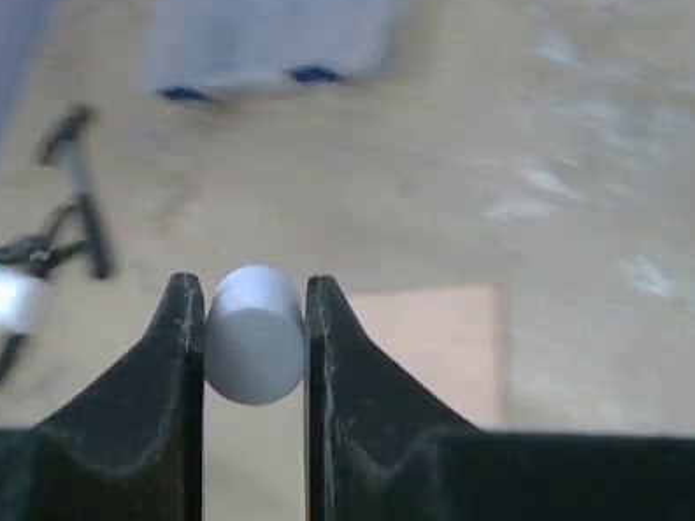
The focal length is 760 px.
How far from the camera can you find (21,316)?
0.227 m

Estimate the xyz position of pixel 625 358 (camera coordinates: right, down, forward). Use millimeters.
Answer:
(123, 43, 359)

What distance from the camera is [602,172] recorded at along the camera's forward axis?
1.257 ft

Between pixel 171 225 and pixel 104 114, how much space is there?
0.495 feet

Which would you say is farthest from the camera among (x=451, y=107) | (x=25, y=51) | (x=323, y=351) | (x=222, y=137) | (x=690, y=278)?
(x=25, y=51)

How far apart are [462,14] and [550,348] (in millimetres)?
201

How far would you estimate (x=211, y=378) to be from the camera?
3.63 inches

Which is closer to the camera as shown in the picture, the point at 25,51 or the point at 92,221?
the point at 92,221

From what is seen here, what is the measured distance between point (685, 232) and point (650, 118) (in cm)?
5.9

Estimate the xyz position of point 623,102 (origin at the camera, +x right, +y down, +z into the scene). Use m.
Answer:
(0.135, -0.078, 0.385)

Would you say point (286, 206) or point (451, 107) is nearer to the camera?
point (451, 107)

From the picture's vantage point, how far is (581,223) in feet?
1.258

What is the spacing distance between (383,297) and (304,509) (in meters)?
0.387

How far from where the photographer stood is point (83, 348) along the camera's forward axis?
572mm

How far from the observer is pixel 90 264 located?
0.573 m

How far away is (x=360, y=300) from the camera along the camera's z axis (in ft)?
1.450

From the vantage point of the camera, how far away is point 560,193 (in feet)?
1.289

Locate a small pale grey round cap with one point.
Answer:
(255,334)
